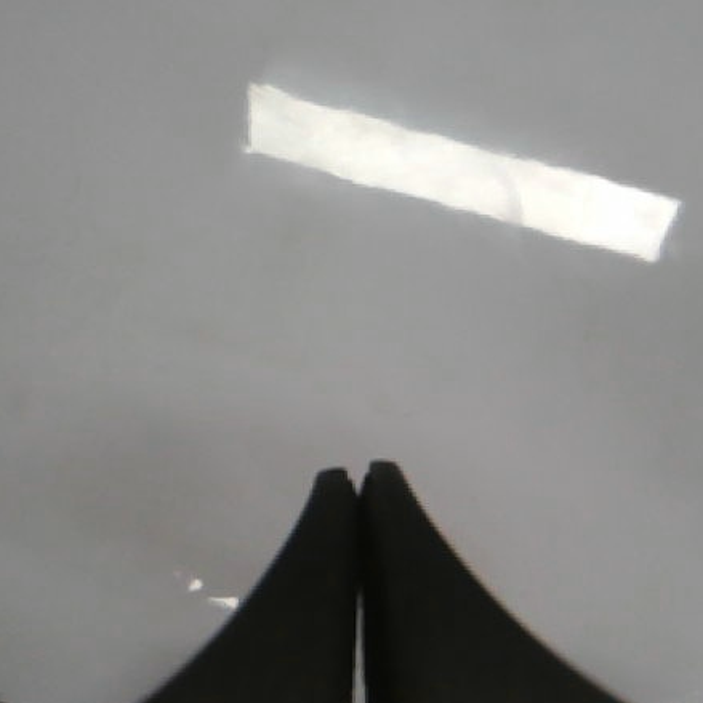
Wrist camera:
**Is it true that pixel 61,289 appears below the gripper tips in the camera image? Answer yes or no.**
No

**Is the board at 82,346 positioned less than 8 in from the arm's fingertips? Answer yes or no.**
Yes

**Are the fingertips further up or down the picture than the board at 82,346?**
Down

